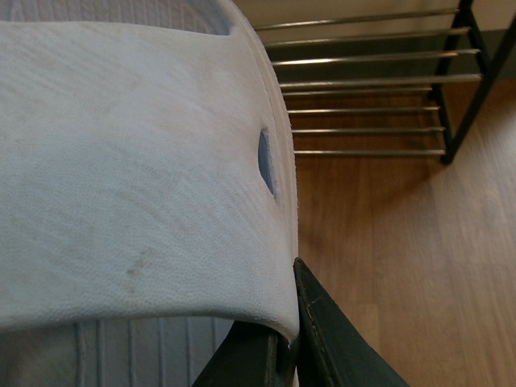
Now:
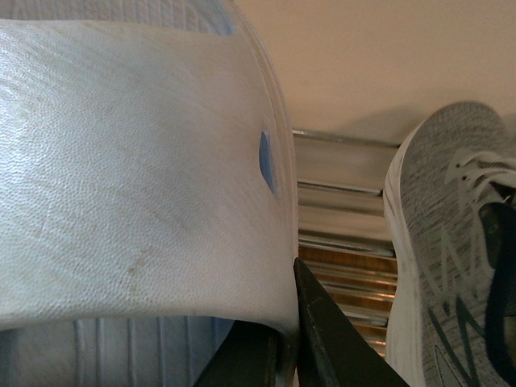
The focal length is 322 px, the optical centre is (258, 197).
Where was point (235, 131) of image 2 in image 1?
moved
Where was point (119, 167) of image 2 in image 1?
moved
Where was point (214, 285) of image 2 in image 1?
moved
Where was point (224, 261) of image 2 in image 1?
moved
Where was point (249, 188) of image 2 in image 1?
moved
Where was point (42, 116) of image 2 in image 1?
moved
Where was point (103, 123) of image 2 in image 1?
moved
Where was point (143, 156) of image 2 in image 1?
moved
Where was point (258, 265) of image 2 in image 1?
moved
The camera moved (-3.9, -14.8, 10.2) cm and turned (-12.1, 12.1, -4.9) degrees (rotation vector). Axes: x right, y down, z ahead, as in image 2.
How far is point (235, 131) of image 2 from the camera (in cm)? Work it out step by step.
In image 1: it moved, so can't triangulate
Depth by eye ≈ 7.3 cm
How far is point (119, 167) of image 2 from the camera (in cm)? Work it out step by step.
In image 1: it moved, so can't triangulate
Depth by eye ≈ 5.9 cm
